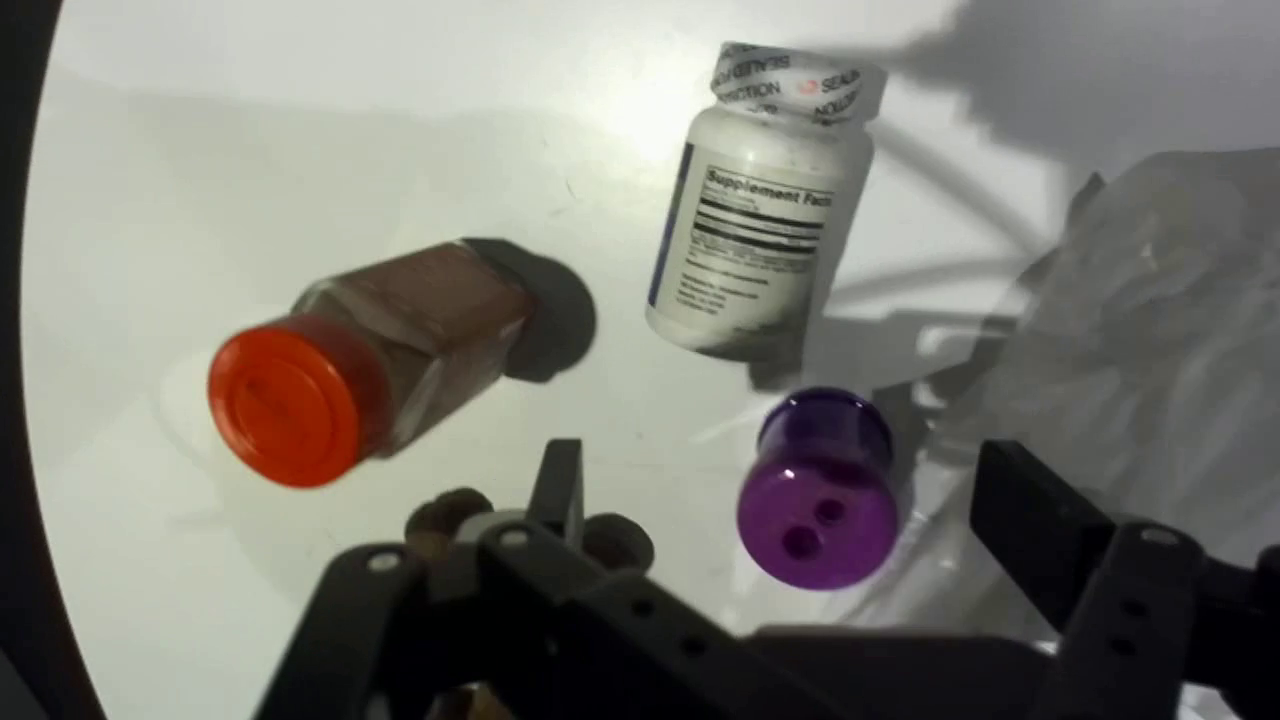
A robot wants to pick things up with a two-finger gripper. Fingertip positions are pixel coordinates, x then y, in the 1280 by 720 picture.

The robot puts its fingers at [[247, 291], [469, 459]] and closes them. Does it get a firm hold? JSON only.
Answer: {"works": true}

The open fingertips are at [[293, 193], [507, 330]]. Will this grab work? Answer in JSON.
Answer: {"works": false, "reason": "misses"}

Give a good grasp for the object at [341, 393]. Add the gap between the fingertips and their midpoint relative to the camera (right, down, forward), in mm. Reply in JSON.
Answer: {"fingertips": [[259, 311], [458, 436]], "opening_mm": 66, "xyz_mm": [-79, 2, 203]}

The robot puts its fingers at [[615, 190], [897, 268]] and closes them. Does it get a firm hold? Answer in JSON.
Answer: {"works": true}

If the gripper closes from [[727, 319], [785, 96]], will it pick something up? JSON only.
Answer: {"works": false, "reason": "too_narrow"}

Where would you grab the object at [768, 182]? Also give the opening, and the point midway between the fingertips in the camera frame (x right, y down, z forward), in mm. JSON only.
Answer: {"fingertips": [[652, 179], [867, 227]], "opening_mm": 65, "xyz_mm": [34, -48, 217]}

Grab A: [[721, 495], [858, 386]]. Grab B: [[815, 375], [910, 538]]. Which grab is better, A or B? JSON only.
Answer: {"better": "A", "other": "blocked"}

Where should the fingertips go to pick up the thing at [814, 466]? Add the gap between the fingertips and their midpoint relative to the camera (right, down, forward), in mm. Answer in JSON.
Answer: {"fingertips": [[745, 562], [904, 381]], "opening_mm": 82, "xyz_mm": [55, 36, 232]}

